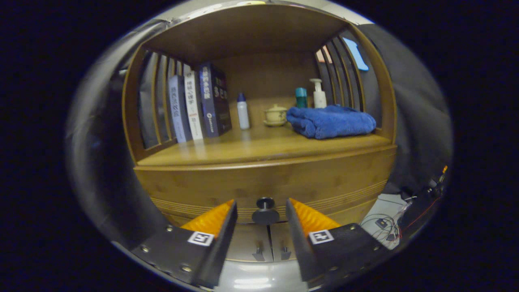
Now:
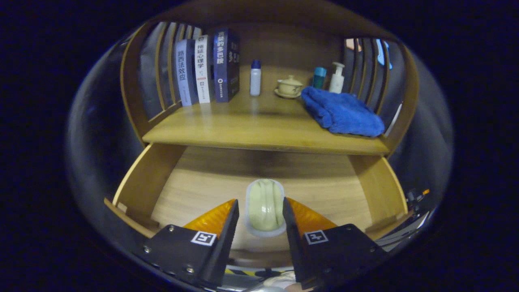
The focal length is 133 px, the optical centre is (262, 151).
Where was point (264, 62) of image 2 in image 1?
[249, 95]
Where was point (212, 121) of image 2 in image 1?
[204, 148]
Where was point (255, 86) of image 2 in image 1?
[243, 119]
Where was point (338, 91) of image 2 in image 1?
[322, 106]
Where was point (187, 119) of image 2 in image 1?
[182, 149]
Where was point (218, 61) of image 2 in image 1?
[205, 96]
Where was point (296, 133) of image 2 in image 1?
[280, 145]
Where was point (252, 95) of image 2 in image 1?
[243, 129]
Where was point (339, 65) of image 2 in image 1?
[316, 81]
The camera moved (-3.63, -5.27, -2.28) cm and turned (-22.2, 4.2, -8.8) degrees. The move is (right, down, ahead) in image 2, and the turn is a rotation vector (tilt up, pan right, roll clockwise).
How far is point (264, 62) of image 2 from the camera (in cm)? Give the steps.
Match in image 1: (249, 95)
Lens distortion: too large to triangulate
Depth: about 36.5 cm
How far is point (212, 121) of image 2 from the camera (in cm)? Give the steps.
Match in image 1: (204, 148)
Lens distortion: too large to triangulate
Depth: about 24.4 cm
